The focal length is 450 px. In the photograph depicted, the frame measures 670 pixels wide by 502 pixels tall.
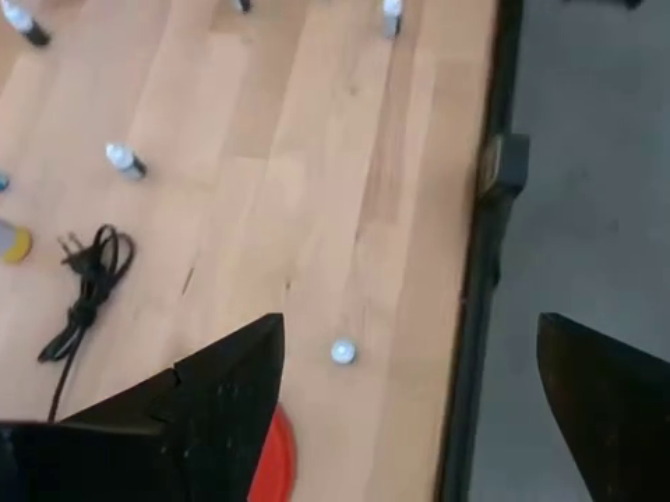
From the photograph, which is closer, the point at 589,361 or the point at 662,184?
the point at 589,361

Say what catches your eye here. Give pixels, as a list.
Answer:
- black cord (87,285)

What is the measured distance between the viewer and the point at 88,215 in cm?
42.3

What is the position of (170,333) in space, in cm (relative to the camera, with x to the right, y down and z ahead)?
(-13.9, 7.1, 38.8)

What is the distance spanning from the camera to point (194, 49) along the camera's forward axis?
47.1 cm

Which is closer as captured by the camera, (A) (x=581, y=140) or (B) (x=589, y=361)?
(B) (x=589, y=361)

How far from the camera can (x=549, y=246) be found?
1097mm

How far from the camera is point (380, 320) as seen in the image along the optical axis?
1.264 ft

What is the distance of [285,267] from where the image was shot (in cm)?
40.2

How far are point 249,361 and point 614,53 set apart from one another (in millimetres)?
1523

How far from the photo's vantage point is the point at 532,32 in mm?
1239

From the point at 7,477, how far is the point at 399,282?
1.203 ft

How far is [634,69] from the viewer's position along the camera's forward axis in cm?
122.4

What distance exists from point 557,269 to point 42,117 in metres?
1.057

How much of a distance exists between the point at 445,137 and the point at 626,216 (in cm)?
93.0

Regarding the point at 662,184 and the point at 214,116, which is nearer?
the point at 214,116

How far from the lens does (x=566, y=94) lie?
3.939ft

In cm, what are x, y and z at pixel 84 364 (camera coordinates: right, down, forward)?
(-20.9, 9.5, 38.2)
